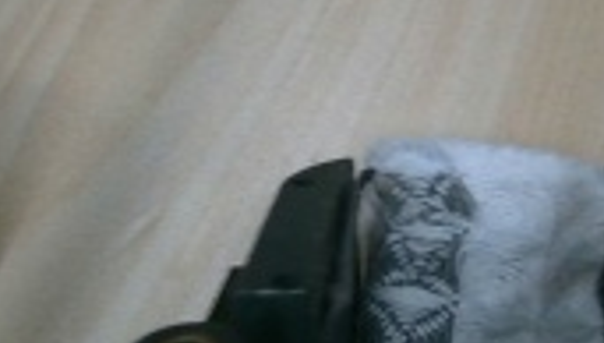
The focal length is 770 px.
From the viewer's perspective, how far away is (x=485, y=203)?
0.11m

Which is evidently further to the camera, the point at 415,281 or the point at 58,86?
the point at 58,86

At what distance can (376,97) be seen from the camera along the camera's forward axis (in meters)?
0.12

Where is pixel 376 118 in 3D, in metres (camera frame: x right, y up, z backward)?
(0.012, 0.008, -0.122)

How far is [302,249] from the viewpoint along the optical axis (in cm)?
7.7

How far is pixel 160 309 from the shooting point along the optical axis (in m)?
0.11

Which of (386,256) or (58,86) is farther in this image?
(58,86)

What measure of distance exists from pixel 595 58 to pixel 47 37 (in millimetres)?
91

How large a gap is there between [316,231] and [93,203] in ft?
0.17

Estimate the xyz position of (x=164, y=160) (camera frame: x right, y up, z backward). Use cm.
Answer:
(-2.1, 0.2, -12.4)

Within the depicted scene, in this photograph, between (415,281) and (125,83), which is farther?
(125,83)

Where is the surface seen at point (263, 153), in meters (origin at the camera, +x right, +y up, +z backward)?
(-0.006, 0.003, -0.122)

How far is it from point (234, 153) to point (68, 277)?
0.098 ft

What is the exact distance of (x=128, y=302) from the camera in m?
0.12

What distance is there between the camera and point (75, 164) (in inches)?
4.93

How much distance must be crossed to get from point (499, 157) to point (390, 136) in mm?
19

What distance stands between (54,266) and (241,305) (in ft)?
0.19

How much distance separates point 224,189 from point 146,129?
0.02 meters

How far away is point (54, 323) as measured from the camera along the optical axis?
116 millimetres

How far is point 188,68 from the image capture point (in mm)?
130

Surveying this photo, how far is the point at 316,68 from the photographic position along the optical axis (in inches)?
5.00
